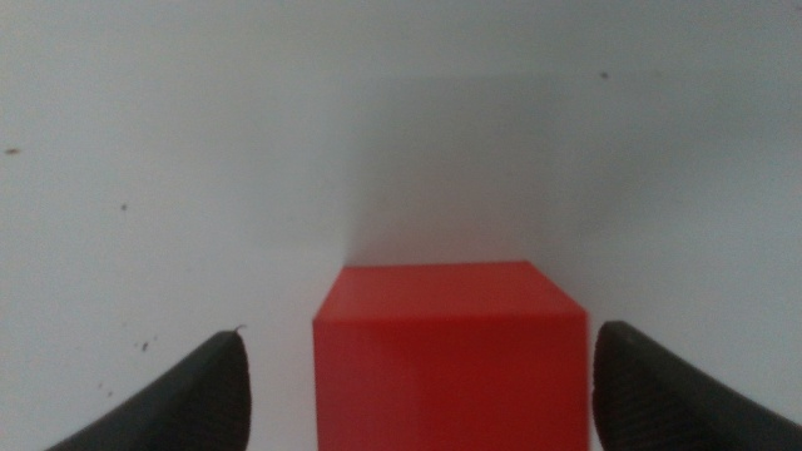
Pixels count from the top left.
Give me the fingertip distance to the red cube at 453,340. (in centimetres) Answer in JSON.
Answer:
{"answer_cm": 1.8}
